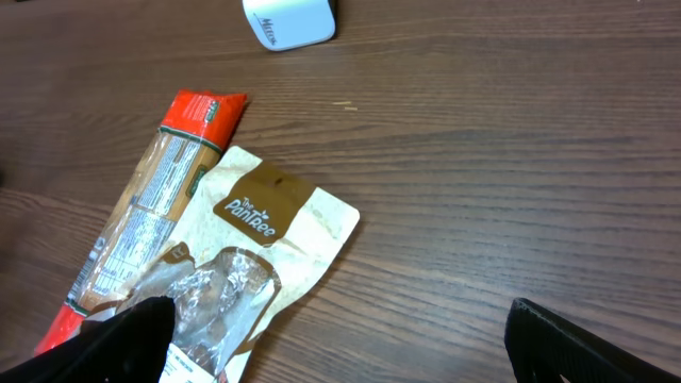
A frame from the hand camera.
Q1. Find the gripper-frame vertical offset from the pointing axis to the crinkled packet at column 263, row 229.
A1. 73 millimeters down.

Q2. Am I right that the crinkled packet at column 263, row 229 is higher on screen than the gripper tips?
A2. Yes.

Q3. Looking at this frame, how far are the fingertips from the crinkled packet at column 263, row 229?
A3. 193 millimeters.

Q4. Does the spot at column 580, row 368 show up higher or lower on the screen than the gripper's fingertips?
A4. Lower.

